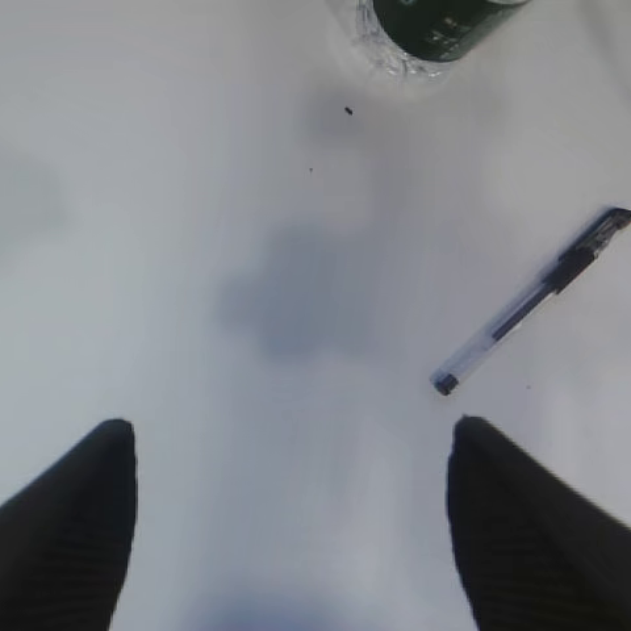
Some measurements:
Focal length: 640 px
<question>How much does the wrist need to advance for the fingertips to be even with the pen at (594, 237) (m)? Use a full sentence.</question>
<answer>The approach depth from the fingertips to the pen at (594, 237) is about 0.237 metres.</answer>
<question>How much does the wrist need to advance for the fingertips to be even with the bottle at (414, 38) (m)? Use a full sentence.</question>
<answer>The approach depth from the fingertips to the bottle at (414, 38) is about 0.211 metres.</answer>
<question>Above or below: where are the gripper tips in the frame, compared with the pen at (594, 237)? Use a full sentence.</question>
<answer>The gripper tips appear below the pen at (594, 237) in the frame.</answer>
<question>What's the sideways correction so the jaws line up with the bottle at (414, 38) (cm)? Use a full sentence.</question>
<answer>I need to move sideways to line up with the bottle at (414, 38), and the move is 5.6 centimetres to the right.</answer>
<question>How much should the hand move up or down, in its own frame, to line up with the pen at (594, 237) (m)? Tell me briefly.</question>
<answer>The gripper should go 0.024 metres down.</answer>
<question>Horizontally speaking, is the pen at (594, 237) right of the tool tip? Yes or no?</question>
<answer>yes</answer>
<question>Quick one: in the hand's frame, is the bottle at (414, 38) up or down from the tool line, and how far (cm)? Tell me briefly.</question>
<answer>Move 7.5 centimetres up.</answer>
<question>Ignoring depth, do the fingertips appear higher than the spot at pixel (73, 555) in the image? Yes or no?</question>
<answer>Yes.</answer>
